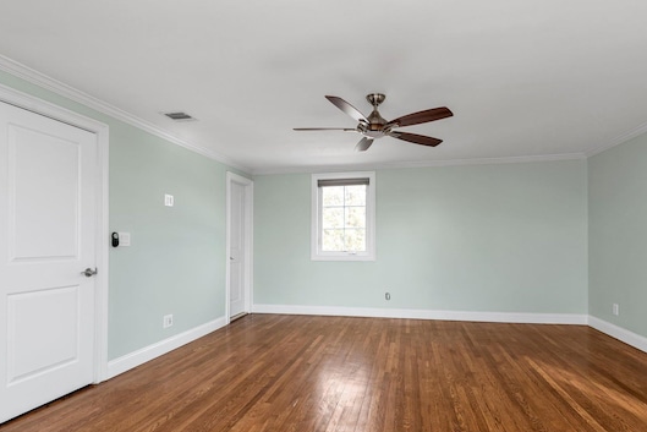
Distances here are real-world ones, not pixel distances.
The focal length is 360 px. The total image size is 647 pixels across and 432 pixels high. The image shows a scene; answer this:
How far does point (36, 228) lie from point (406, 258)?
4.43 meters

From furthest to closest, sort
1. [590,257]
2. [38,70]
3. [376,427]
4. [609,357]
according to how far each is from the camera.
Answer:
[590,257]
[609,357]
[38,70]
[376,427]

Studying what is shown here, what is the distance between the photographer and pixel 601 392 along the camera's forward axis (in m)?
2.71

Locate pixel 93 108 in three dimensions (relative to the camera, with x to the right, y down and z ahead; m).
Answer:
(-1.96, -0.91, 3.27)

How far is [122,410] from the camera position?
104 inches

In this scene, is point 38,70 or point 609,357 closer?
point 38,70

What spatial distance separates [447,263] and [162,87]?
434 cm

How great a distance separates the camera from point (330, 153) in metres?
5.00

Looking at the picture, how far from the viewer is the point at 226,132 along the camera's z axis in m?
4.15

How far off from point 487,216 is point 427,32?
152 inches

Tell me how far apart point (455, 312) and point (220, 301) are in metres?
3.46

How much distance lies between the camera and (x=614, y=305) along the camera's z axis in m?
4.27

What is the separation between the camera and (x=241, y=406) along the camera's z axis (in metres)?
2.65

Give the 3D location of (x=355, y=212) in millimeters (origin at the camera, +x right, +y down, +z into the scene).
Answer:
(532, -51, 5886)

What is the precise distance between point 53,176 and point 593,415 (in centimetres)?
430

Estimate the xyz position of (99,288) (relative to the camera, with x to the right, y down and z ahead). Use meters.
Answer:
(-1.93, 0.63, 3.24)

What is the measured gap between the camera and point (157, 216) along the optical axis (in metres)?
3.97

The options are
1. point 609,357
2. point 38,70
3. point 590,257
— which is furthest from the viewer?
point 590,257

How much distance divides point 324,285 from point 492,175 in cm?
310

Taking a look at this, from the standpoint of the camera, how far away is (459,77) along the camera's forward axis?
2.67 m

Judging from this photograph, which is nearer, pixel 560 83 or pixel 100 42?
pixel 100 42

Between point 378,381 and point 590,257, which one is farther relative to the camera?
point 590,257

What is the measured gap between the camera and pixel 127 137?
3640 millimetres
